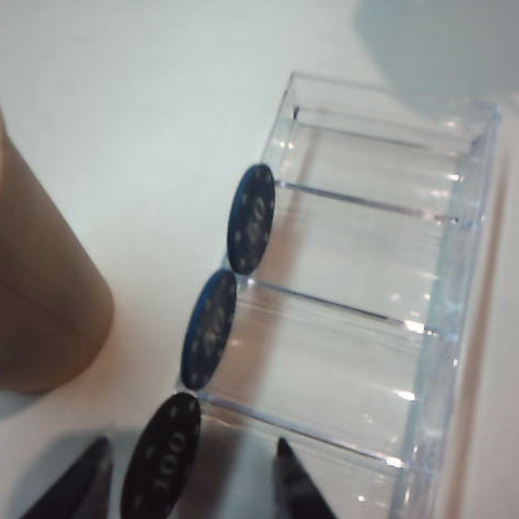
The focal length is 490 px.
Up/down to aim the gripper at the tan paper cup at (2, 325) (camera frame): up
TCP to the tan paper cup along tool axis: 26 millimetres
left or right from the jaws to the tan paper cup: left
